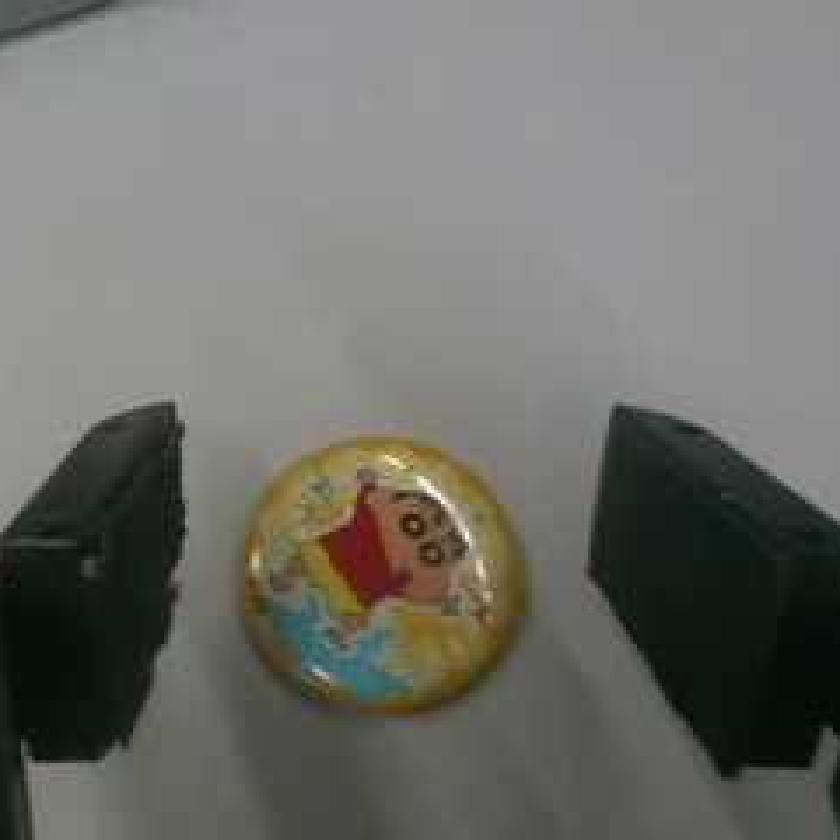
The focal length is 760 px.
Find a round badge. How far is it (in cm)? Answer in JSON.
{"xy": [383, 586], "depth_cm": 11.8}
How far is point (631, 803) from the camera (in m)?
0.107
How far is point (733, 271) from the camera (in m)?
0.157
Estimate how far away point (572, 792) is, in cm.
10.8
